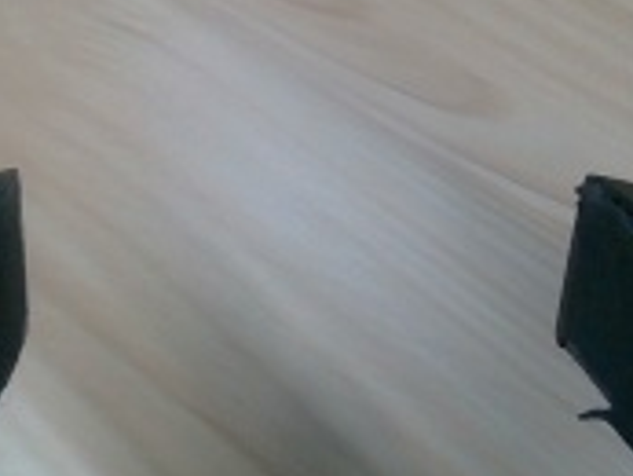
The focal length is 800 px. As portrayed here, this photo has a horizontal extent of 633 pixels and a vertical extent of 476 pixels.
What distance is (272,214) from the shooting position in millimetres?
179

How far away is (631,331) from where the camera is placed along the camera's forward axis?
3.66 inches

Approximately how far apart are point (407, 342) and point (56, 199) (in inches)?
3.35

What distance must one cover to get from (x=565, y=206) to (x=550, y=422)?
47mm

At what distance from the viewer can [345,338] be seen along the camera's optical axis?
0.166 metres

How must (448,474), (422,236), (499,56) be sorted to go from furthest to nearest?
1. (499,56)
2. (422,236)
3. (448,474)

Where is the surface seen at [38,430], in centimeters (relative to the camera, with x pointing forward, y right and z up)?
(15.7, -5.6, -3.9)

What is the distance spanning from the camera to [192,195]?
0.592 feet

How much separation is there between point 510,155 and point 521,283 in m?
0.031

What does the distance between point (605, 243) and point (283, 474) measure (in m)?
0.083

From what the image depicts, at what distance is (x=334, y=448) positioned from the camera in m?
0.157

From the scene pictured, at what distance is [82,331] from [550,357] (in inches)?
3.75

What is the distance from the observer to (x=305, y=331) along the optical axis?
0.167m

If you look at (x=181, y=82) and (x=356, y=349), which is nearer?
(x=356, y=349)

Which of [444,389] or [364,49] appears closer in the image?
[444,389]

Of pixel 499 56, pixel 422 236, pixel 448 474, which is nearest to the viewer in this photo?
pixel 448 474

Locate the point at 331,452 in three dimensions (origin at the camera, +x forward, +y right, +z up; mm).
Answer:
(157, 2, -41)

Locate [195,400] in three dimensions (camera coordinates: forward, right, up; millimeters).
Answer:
(160, -25, -33)

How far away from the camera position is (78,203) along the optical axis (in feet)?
0.589

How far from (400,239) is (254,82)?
54mm

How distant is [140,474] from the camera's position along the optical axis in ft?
0.505

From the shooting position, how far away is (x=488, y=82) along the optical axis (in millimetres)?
194
